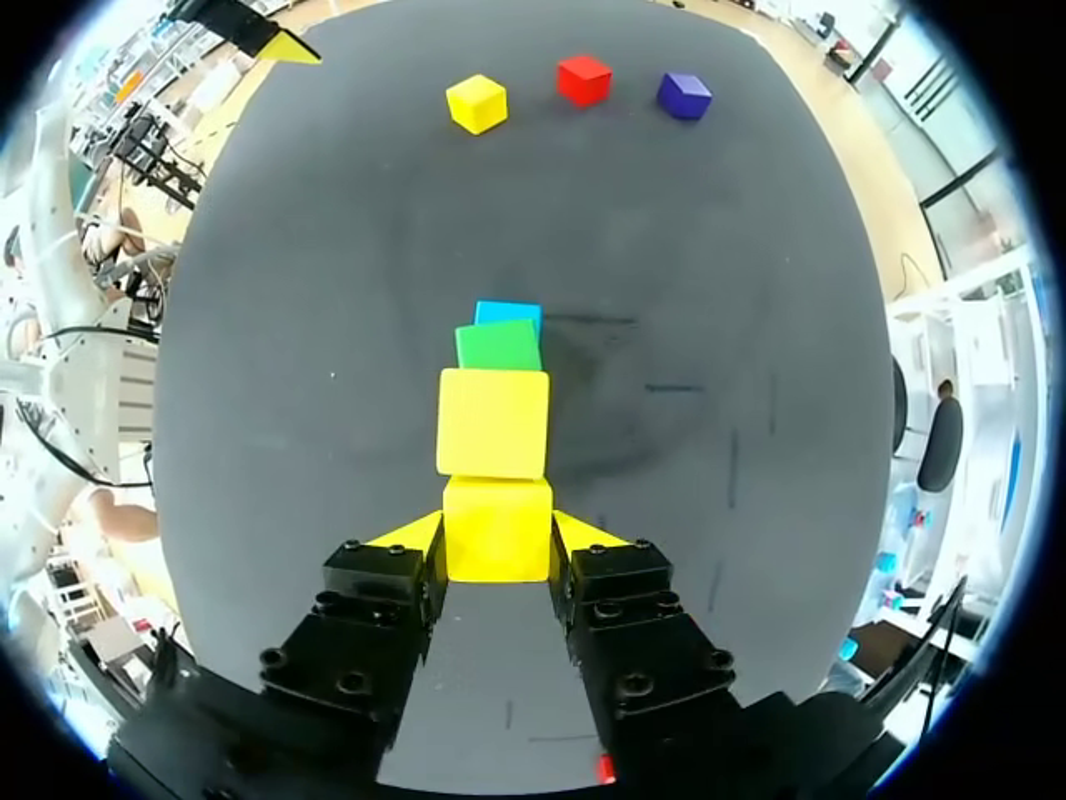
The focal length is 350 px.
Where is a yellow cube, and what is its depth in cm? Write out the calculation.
Position in the image: (493, 409)
Edge pixels: (439, 421), (547, 425)
Size in pixels = √((547 − 439)² + (425 − 421)²) = 108 px
True size ≈ 3.0 cm
Distance from the camera = focal length × true size ÷ size in pixels = 350 × 3.0 ÷ 108 = 9.7 cm
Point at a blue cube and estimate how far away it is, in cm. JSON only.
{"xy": [490, 309], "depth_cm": 16.0}
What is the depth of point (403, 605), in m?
0.065
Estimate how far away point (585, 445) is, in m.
0.181
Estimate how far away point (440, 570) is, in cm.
9.1
